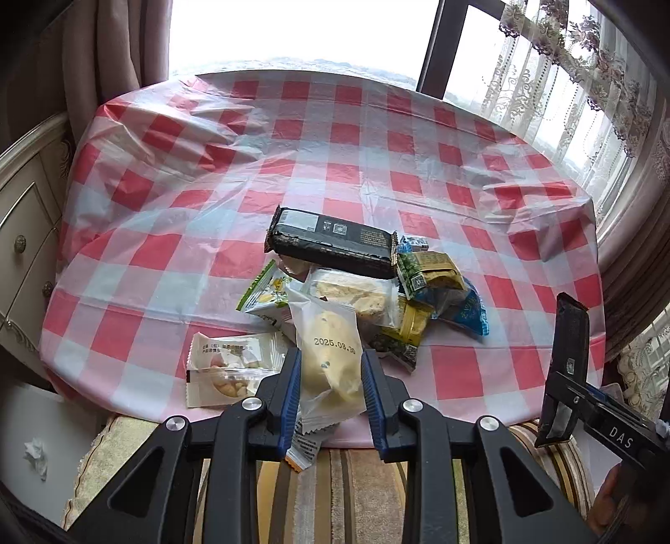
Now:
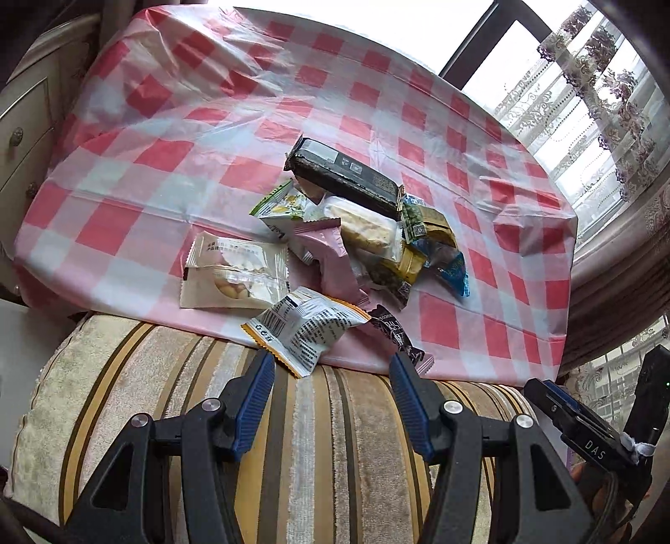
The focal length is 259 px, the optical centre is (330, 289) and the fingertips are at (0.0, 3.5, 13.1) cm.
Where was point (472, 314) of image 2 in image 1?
[496, 351]
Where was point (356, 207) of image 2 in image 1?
[344, 277]
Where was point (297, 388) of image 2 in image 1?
[299, 482]
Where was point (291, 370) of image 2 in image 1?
[292, 466]
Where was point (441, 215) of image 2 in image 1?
[442, 255]
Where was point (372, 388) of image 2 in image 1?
[378, 470]
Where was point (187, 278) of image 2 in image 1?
[190, 380]
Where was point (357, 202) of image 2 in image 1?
[346, 269]
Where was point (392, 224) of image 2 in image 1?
[386, 285]
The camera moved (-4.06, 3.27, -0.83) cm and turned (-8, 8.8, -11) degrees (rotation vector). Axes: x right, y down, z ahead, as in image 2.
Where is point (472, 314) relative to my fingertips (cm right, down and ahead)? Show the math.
Same point in image 1: (496, 351)
Lens distortion: too large to triangulate
Estimated depth ≈ 28.0 cm
Right of the camera ≈ 17.2 cm
Down from the camera ≈ 3.0 cm
Offset = (right, down, depth) - fingertips = (17.2, 3.0, 28.0) - (0.0, 3.5, 13.1) = (17.2, -0.5, 14.9) cm
Would closing now pinch that exact spot? no
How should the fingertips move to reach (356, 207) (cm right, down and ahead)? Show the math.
Same point in image 1: (344, 277)
Lens distortion: small
Corrected for the turn = (344, 277) rotated by (8, -8.8, 11) degrees = (310, 239)
Parallax in x = 310 - 356 = -46 px
Pixels from centre = 310 - 330 = -20 px
Depth = (focal length · move right - pixels from centre · move ahead) / parallax = (259 · (-4.06) - (-20) · (-0.83)) / (-46) = (-1051.54 - 16.6) / (-46) = -1068.14 / (-46) = 23.2 cm
Right of the camera ≈ 2.4 cm
Down from the camera ≈ -7.7 cm
Offset = (right, down, depth) - fingertips = (2.4, -7.7, 23.2) - (0.0, 3.5, 13.1) = (2.4, -11.2, 10.1) cm
Would closing now pinch that exact spot? no
